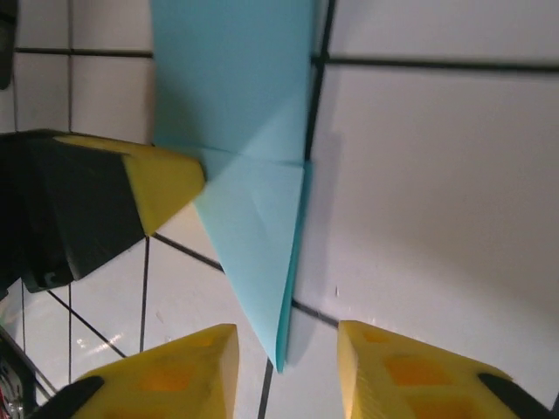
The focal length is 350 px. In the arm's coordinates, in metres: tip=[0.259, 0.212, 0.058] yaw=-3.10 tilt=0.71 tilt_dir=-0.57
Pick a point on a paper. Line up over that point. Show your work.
Paper: at (231, 58)
Going straight down, the gripper lands at: (359, 292)
Offset right in the picture ≈ -0.059 m
Offset up in the picture ≈ 0.099 m
Picture right, in the arm's axes = (cos(yaw), sin(yaw)) = (cos(-3.10), sin(-3.10)) = (-0.999, -0.042)
Picture up, in the arm's axes = (-sin(yaw), cos(yaw)) = (0.042, -0.999)
Move = offset right · picture right + offset up · picture up = -0.059 · (-0.999, -0.042) + 0.099 · (0.042, -0.999) = (0.063, -0.096) m
New position = tip + move = (0.259, 0.212) + (0.063, -0.096) = (0.322, 0.116) m
Length of the move = √(0.063² + (-0.096)²) = 0.115 m
Lined up before moving (within 0.02 m)? 0.115 ≥ 0.02, so no
